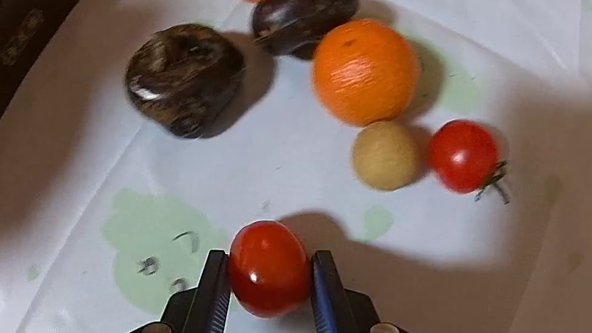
Find the distance between the red tomato at (268,259) and the small tan round fruit at (383,152).
a) 51 millimeters
b) 99 millimeters
a)
I'm curious how wide the small tan round fruit at (383,152) is. Use mm.
23 millimeters.
The dark knobbly fruit at (295,17) vs the red tomato at (268,259), which is nearer the lens?
a) the dark knobbly fruit
b) the red tomato
b)
